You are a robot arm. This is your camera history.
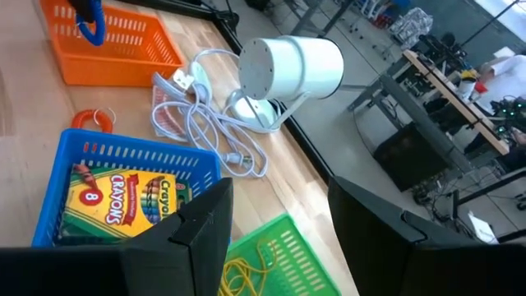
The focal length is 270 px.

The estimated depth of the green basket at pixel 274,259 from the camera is 33.6 cm.
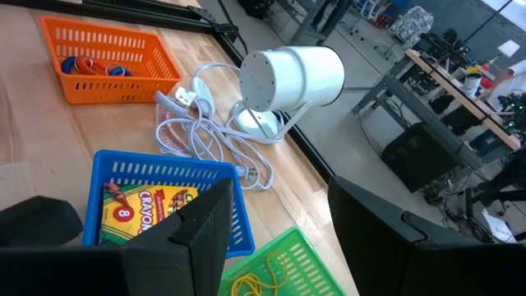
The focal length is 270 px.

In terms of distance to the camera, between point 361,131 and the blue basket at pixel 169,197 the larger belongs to point 361,131.
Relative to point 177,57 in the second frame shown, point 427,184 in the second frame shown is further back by 189.4 cm.
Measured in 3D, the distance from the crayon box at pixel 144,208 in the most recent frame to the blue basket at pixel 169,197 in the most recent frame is 2.9 cm.
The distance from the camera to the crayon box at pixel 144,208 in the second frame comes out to 26.5 cm.
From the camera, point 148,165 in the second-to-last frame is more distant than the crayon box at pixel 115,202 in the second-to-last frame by 4.5 cm.
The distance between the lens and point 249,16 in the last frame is 321.3 cm.
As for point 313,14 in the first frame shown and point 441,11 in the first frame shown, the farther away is point 441,11 in the first frame shown.
